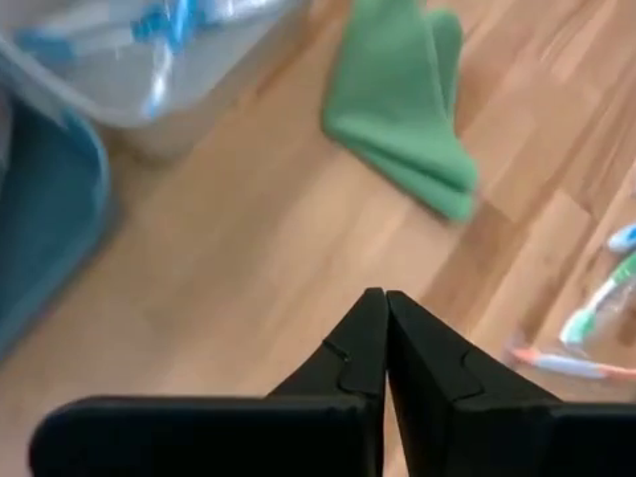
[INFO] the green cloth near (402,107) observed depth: 31.7cm.
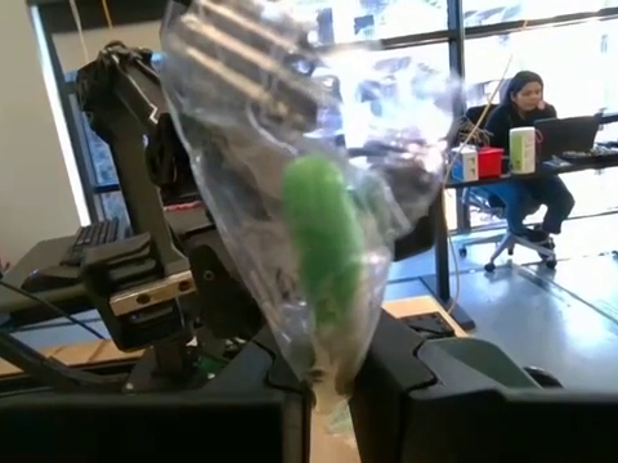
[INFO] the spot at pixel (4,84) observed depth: 291.8cm.
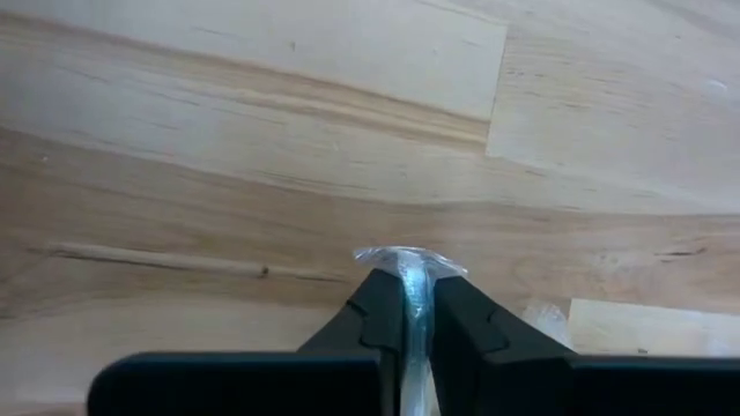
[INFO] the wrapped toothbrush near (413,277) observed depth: 9.1cm.
